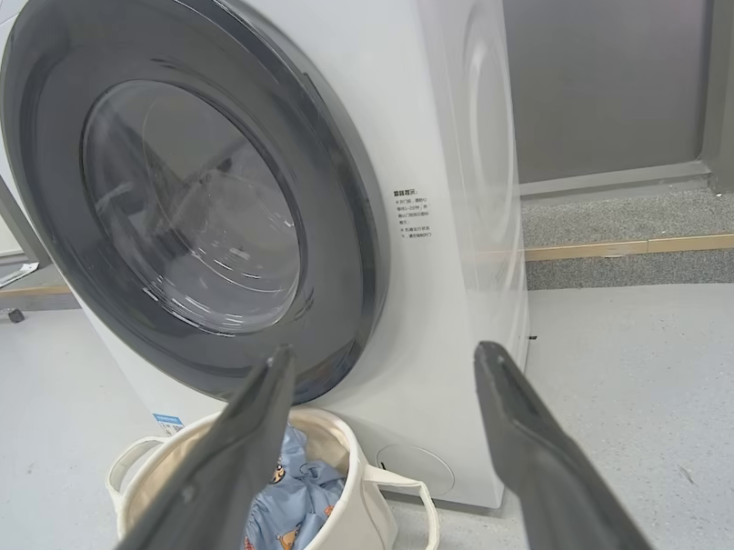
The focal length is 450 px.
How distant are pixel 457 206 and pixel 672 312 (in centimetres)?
73.4

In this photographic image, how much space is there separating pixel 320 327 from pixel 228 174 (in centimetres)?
19.8

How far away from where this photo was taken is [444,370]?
0.496m

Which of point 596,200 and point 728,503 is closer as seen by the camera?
point 728,503

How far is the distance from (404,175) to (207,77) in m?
0.194

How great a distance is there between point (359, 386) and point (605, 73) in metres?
1.015

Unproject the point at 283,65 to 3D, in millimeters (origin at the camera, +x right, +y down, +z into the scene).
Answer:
(-67, -167, 361)

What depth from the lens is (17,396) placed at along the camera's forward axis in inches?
52.15

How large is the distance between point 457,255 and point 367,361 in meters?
0.185

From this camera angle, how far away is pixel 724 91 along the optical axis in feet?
3.130

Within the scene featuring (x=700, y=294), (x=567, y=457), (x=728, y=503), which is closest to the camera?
(x=567, y=457)

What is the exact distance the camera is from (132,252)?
24.38 inches

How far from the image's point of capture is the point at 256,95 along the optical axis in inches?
15.09

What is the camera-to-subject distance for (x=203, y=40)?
0.380m

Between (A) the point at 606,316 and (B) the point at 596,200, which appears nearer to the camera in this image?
(A) the point at 606,316

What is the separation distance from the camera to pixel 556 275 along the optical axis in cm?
105.4

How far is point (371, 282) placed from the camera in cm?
42.4

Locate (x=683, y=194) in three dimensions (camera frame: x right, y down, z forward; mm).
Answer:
(792, -204, 1084)

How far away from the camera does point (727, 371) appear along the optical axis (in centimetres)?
71.9

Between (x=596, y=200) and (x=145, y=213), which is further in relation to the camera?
(x=596, y=200)

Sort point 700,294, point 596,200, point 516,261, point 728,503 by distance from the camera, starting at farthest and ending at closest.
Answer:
point 596,200
point 700,294
point 516,261
point 728,503

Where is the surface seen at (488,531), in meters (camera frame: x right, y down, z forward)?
(0.165, 0.350, 0.588)

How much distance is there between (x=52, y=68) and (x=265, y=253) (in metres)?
0.291
